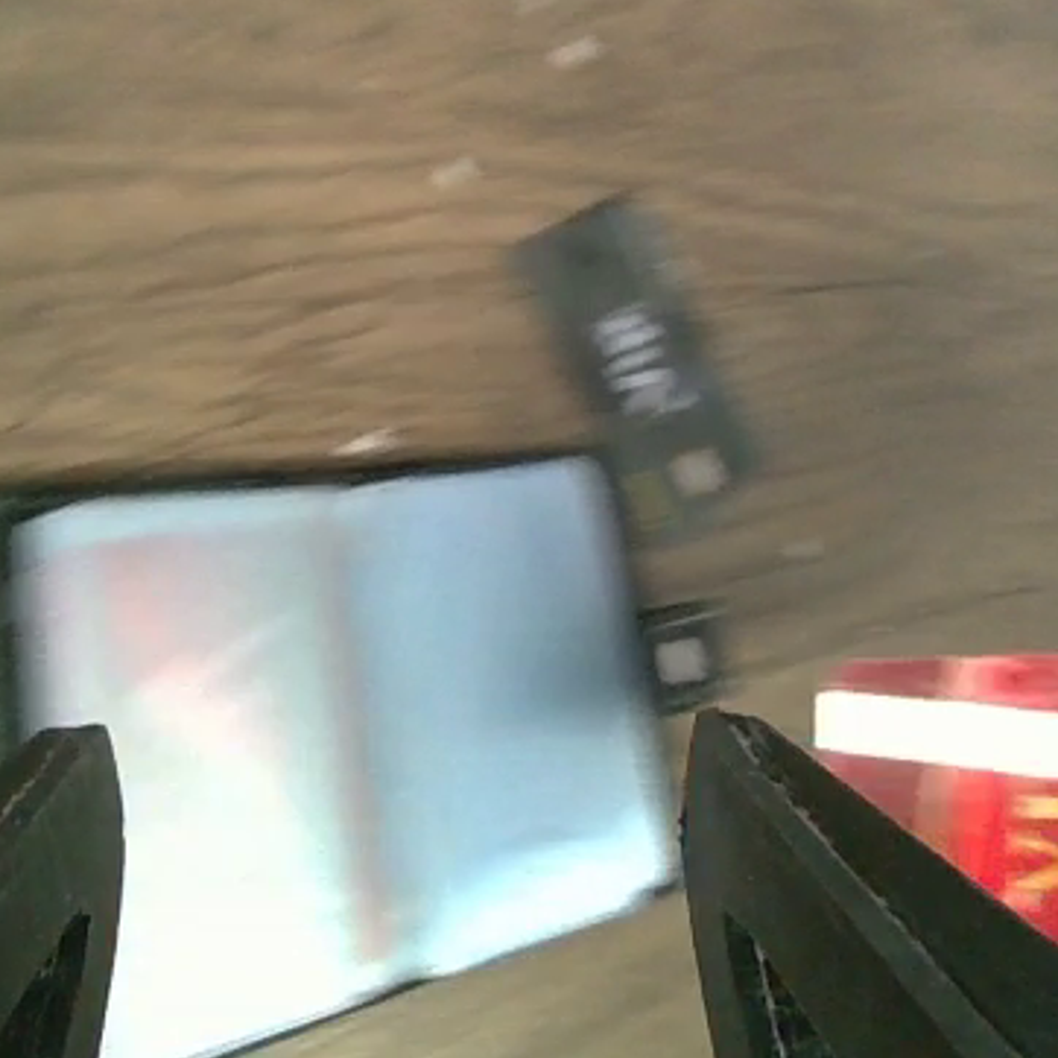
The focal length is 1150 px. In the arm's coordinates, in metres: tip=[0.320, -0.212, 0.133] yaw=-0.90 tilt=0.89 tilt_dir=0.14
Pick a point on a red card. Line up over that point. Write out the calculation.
Red card: pixel (1039, 770)
Spot straight below the gripper: (20, 756)
Error right in the image ~ 0.121 m
Error up in the image ~ -0.002 m
Image right, in the arm's axes = (cos(yaw), sin(yaw)) = (cos(-0.90), sin(-0.90)) = (0.622, -0.783)
Image up, in the arm's axes = (-sin(yaw), cos(yaw)) = (0.783, 0.622)
Move = error right * image right + error up * image up = 0.121 * (0.622, -0.783) + (-0.002) * (0.783, 0.622) = (0.074, -0.096) m
Goal = tip + move = (0.320, -0.212) + (0.074, -0.096) = (0.394, -0.308) m
Length of the move = sqrt(0.074**2 + (-0.096)**2) = 0.121 m
Already lined up (within 0.02 m)? 0.121 >= 0.02, so no
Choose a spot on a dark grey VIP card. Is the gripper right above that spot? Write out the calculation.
Dark grey VIP card: pixel (629, 340)
Spot straight below the gripper: (20, 756)
Error right in the image ~ 0.148 m
Error up in the image ~ 0.101 m
Image right, in the arm's axes = (cos(yaw), sin(yaw)) = (cos(-0.90), sin(-0.90)) = (0.622, -0.783)
Image up, in the arm's axes = (-sin(yaw), cos(yaw)) = (0.783, 0.622)
Move = error right * image right + error up * image up = 0.148 * (0.622, -0.783) + 0.101 * (0.783, 0.622) = (0.171, -0.053) m
Goal = tip + move = (0.320, -0.212) + (0.171, -0.053) = (0.491, -0.265) m
Length of the move = sqrt(0.171**2 + (-0.053)**2) = 0.179 m
Lined up (within 0.02 m)? 0.179 >= 0.02, so no
